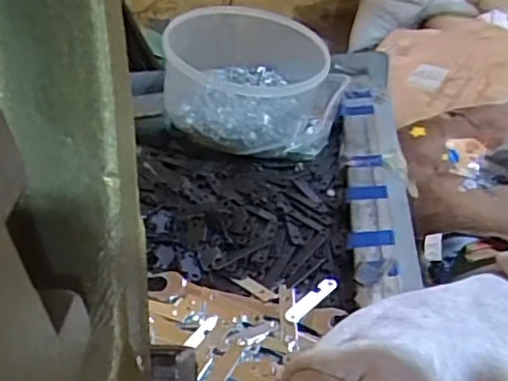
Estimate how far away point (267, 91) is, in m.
0.558
